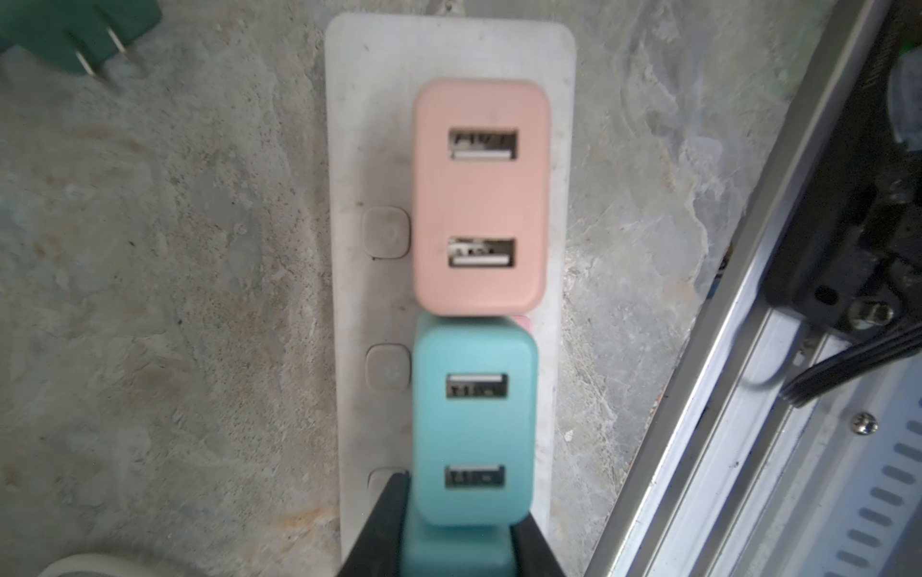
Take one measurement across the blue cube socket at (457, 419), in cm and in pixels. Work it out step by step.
Real size: about 2.5 cm
Opposite edges: (413, 418), (535, 422)
Apparent size = sqrt((535 - 413)^2 + (422 - 418)^2) = 122 px
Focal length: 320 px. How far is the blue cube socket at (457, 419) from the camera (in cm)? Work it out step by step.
Distance = focal length * real size / apparent size = 320 * 2.5 / 122 = 6.6 cm
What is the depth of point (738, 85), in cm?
13.3
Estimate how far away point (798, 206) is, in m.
0.137
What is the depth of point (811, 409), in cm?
14.8
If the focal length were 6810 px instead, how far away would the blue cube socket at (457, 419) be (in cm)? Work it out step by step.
Distance = focal length * real size / apparent size = 6810 * 2.5 / 122 = 139.5 cm
